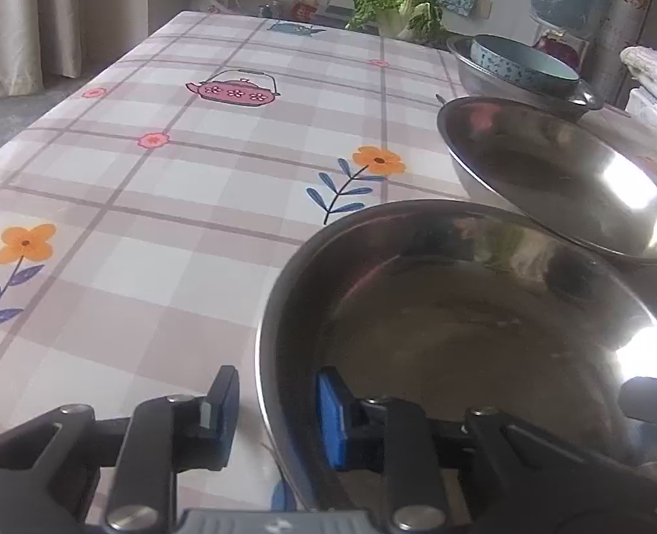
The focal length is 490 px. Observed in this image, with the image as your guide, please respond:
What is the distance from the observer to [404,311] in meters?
0.20

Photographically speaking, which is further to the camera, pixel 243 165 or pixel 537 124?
pixel 537 124

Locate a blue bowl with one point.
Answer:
(519, 61)

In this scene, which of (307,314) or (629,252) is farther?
(629,252)

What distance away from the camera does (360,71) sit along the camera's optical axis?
0.45 m

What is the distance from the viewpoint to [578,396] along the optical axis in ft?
0.62

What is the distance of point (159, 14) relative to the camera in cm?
156.3

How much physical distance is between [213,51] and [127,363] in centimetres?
36.7

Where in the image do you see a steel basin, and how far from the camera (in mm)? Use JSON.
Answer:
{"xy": [479, 78], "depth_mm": 398}

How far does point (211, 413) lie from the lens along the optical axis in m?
0.10

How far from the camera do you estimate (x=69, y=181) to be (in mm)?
251

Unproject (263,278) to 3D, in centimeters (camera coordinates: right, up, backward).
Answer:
(-3.0, -0.5, -22.1)

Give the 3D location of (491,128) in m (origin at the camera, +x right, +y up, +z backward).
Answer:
(0.125, 0.103, -0.340)

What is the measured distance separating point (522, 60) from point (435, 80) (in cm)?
10.5

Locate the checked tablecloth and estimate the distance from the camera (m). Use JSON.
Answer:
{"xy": [142, 224], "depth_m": 0.233}

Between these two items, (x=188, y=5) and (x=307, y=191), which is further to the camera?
(x=188, y=5)

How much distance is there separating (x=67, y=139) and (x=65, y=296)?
0.15 metres

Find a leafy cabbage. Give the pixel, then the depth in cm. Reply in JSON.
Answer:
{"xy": [395, 6], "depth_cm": 67.5}

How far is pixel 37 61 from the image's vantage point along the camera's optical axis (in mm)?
1265

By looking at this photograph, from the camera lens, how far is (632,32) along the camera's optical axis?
1.66m

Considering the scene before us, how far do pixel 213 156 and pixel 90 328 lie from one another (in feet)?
0.48
